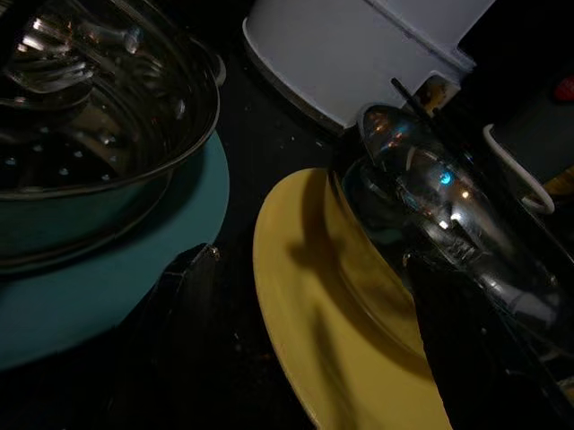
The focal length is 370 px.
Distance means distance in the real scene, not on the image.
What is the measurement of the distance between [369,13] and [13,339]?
310 millimetres

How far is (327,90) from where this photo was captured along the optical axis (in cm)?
33.5

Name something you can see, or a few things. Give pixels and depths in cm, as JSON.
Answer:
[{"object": "yellow plate", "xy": [323, 296], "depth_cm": 18.1}, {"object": "teal plate", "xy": [108, 287], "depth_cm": 12.0}]

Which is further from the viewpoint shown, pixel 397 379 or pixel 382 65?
pixel 382 65

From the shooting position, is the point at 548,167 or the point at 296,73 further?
the point at 548,167

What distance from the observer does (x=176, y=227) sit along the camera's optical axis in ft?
0.50

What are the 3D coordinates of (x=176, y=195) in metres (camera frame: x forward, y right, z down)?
(0.165, -0.050, -0.007)

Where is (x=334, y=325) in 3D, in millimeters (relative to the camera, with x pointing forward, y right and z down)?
(172, 23, 55)

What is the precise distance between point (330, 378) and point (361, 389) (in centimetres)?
1.8

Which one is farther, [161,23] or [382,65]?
[382,65]

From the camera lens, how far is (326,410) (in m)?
0.14

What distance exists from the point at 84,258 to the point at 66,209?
2.4 cm

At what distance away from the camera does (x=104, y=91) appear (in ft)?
0.61

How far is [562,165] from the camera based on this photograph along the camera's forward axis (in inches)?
19.68

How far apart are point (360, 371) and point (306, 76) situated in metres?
0.26

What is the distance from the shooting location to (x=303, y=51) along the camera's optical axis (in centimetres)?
32.8

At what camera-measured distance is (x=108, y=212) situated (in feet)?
0.41

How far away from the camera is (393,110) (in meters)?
0.21
